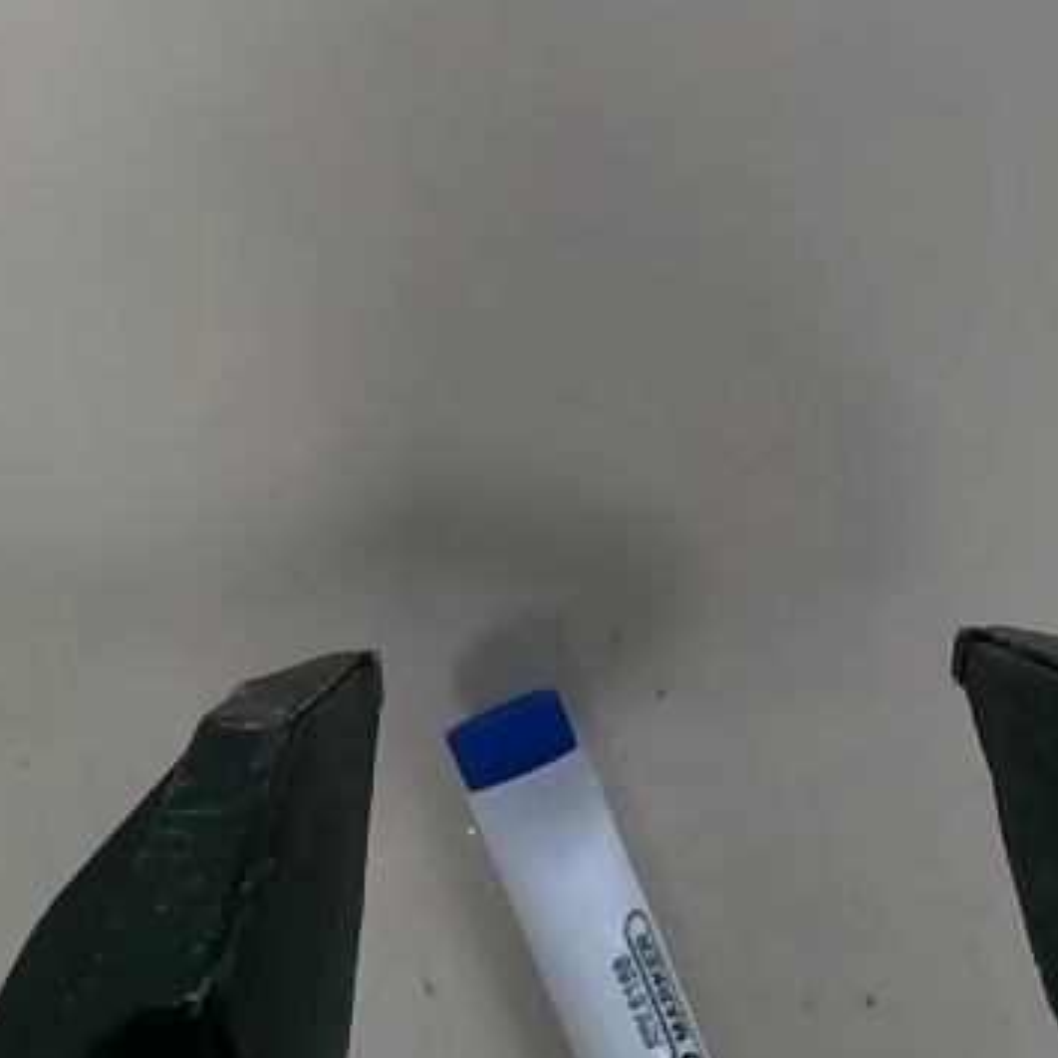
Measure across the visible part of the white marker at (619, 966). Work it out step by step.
Real size ≈ 1.4 cm
Endpoints: (552, 994), (665, 947)
Size in the image = √((665 - 552)² + (994 - 947)²) = 122 px
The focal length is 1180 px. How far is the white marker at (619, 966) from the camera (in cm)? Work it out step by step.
Depth = focal length × real size / size in the image = 1180 × 1.4 / 122 = 13.5 cm
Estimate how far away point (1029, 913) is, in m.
0.093
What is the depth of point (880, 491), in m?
0.140
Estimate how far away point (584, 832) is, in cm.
13.3
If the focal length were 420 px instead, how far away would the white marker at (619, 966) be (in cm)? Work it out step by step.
Depth = focal length × real size / size in the image = 420 × 1.4 / 122 = 4.8 cm
